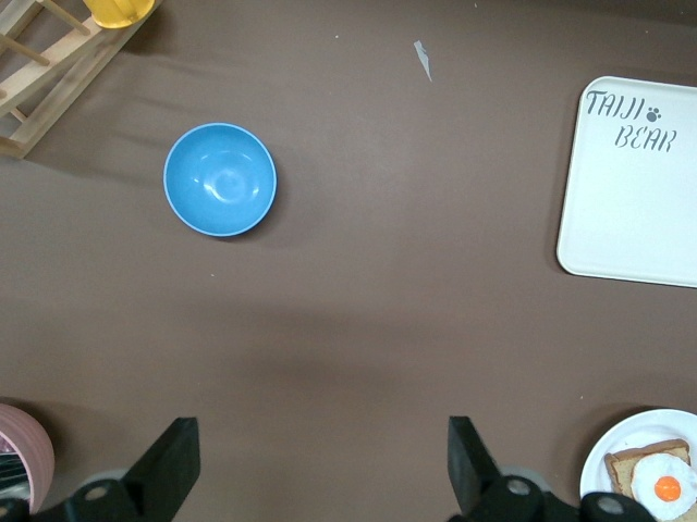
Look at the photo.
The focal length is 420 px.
Query: Give an estimate of the distance between the point at (17, 386) and the point at (249, 319). In cm, please. Answer in a sentence.
Result: A straight line from the point at (17, 386) to the point at (249, 319) would be 33.2 cm long.
Query: Where along the depth axis is the point at (192, 263), counting from the camera, in cm? Answer in a sentence.
Result: In camera coordinates, the point at (192, 263) has a depth of 56.5 cm.
Query: What depth does the camera see the point at (17, 386) at, in cm? Answer in a sentence.
Result: Seen from the camera, the point at (17, 386) lies at a depth of 57.4 cm.
